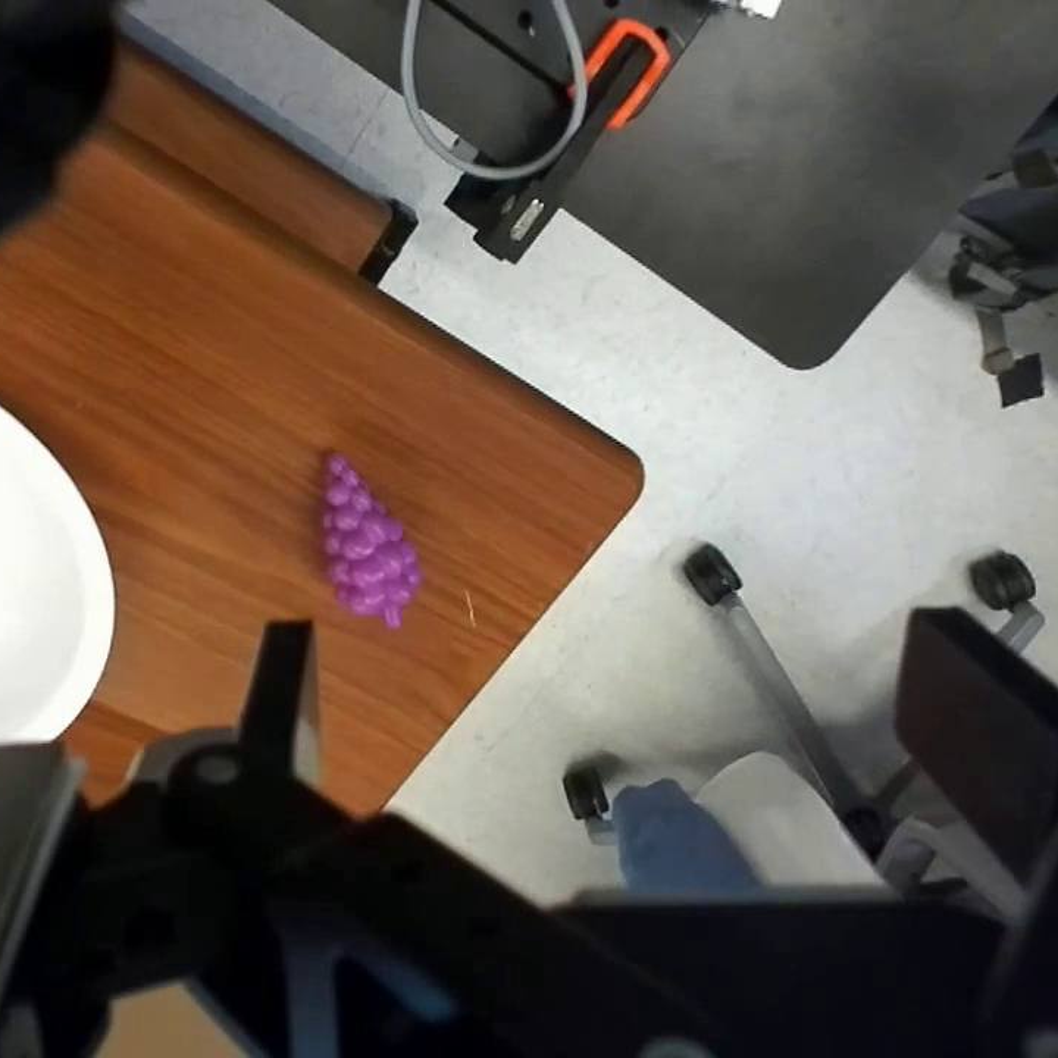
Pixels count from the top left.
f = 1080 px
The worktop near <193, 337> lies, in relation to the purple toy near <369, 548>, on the left side of it in the image.
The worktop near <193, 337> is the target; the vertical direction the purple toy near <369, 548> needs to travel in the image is up.
